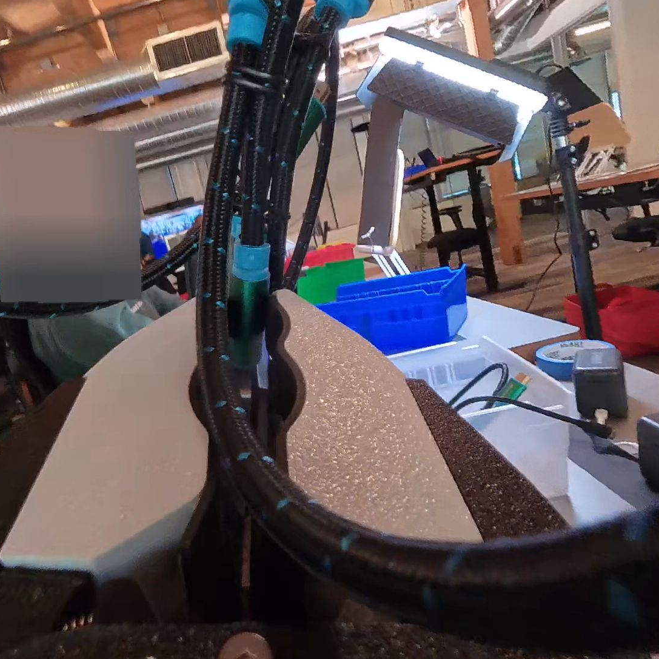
Input: Please determine whether the point at [384, 125] is closer to the camera than the point at [480, 403]. (yes/no)
Output: no
Input: Please determine whether the point at [481, 387] is closer to the camera than the point at [248, 150]. (yes/no)
Output: no
Input: Please determine whether the point at [324, 481] is closer to the camera than the point at [427, 288]. (yes/no)
Output: yes
Input: The point at [324, 481] from the point at [572, 562], distance? (in inches) Digits only.
Output: 1.5
Input: How far does the camera sit from the point at [572, 562]? (in inches) Digits only.
Output: 1.7
Input: Between the point at [481, 387] and the point at [480, 403], what's the distance? (in inches) Digits only.
Output: 1.1
